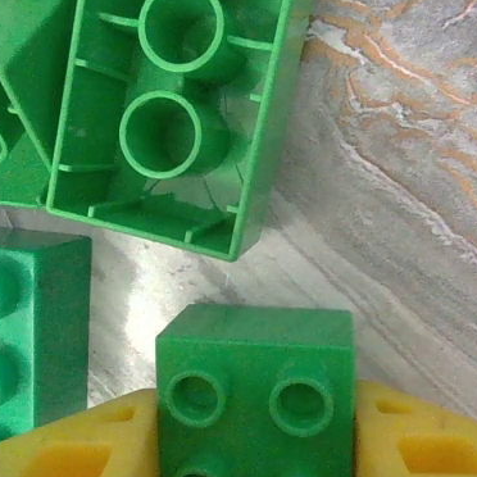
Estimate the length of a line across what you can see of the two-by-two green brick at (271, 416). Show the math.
Actual size ≈ 3.1 cm
Edge pixels: (158, 416), (354, 416)
Size in pixels = 354 - 158 = 196 px
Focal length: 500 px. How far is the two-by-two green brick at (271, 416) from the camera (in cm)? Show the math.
Distance = focal length × actual size / size in pixels = 500 × 3.1 / 196 = 7.9 cm
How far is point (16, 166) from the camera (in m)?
0.093
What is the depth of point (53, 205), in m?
0.077
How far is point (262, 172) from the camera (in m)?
0.076
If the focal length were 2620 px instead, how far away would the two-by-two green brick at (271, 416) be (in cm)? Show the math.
Distance = focal length × actual size / size in pixels = 2620 × 3.1 / 196 = 41.4 cm
